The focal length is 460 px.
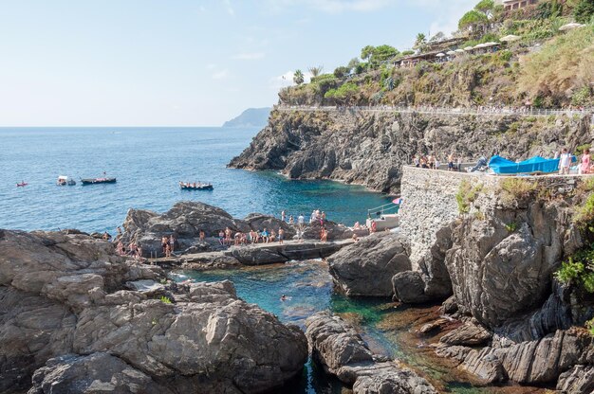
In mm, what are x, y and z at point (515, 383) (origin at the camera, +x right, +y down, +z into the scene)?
(8277, 7056, 17406)

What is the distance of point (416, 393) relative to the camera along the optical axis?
16078mm

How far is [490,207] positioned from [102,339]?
16.3 metres

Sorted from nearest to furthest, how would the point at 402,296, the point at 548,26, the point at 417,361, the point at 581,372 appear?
the point at 581,372
the point at 417,361
the point at 402,296
the point at 548,26

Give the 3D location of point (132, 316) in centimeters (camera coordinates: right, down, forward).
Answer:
(-613, 447, 1714)

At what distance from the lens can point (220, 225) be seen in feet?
131

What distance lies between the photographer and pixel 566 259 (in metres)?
18.3

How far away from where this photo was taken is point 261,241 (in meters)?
39.2

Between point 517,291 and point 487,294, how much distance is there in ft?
4.18

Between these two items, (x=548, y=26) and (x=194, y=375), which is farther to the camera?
(x=548, y=26)

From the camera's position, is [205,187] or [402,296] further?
[205,187]

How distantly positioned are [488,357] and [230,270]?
20413 mm

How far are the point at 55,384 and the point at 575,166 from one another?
77.4 ft

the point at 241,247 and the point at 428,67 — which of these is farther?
the point at 428,67

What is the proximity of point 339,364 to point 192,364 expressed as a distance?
5.80m

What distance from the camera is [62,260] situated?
19.1 metres

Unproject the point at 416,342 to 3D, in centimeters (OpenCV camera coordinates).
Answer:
(552, 675, 2133)

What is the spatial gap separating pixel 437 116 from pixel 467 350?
48517 millimetres

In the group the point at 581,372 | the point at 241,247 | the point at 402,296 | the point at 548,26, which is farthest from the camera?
the point at 548,26

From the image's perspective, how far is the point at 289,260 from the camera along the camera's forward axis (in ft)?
119

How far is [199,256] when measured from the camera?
119 ft

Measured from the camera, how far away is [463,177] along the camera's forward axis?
72.6ft

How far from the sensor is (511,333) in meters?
18.9
